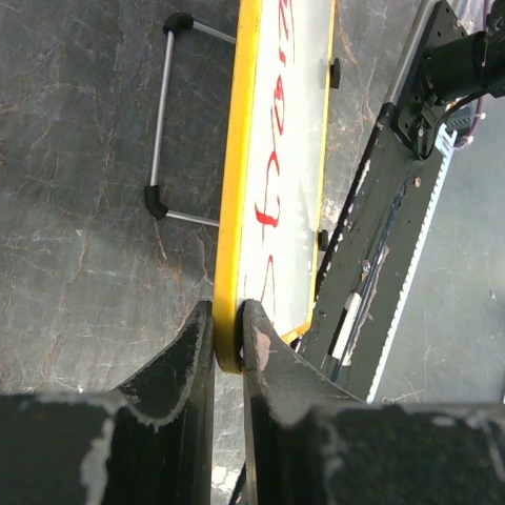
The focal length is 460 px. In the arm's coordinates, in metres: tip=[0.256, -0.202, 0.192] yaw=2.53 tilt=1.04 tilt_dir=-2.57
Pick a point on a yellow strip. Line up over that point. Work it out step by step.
Yellow strip: pixel (225, 260)
Going straight down, the gripper lands at: (81, 292)
Gap right in the image ≈ -0.012 m (measured parallel to the ground, though from here the point appears right of the landing spot)
Gap up in the image ≈ 0.016 m
Image right, in the arm's axes = (cos(yaw), sin(yaw)) = (cos(2.53), sin(2.53)) = (-0.819, 0.574)
Image up, in the arm's axes = (-sin(yaw), cos(yaw)) = (-0.574, -0.819)
Move = gap right * image right + gap up * image up = -0.012 * (-0.819, 0.574) + 0.016 * (-0.574, -0.819) = (0.001, -0.020) m
Target = tip + move = (0.256, -0.202) + (0.001, -0.020) = (0.257, -0.222) m
Distance to move = sqrt(0.001^2 + (-0.020)^2) = 0.02002 m
Lined up before moving (within 0.02 m)? 0.02002 >= 0.02, so no
